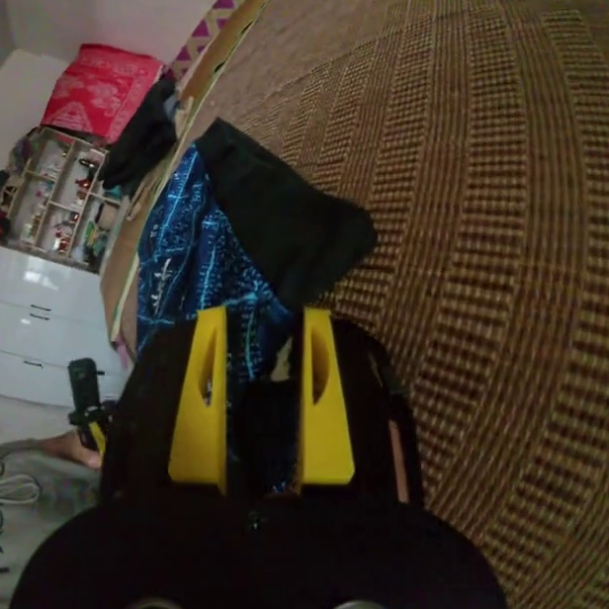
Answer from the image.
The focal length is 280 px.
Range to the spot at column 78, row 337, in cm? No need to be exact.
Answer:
200cm
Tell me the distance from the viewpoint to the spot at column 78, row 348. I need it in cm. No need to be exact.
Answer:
202cm
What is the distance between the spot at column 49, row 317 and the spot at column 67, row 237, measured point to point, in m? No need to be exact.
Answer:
0.89m
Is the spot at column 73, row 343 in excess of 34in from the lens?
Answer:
Yes
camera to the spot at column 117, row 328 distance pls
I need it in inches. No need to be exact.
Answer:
26in
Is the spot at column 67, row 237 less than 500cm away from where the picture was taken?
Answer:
Yes
